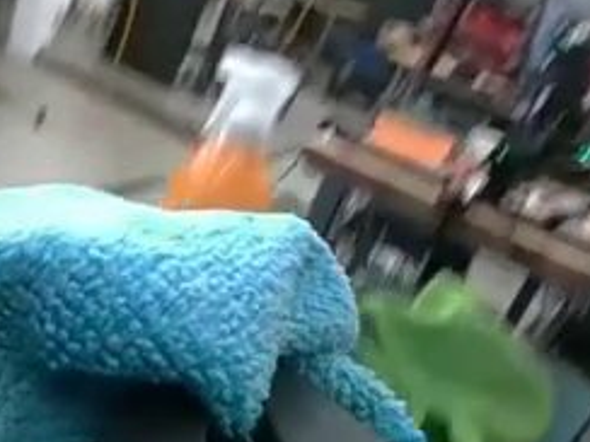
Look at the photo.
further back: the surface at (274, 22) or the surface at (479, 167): the surface at (274, 22)
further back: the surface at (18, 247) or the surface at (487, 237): the surface at (487, 237)
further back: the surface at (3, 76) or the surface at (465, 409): the surface at (3, 76)
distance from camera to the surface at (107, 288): 0.09 m
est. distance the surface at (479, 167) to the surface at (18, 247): 1.99 m
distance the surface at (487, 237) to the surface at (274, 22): 4.11 m
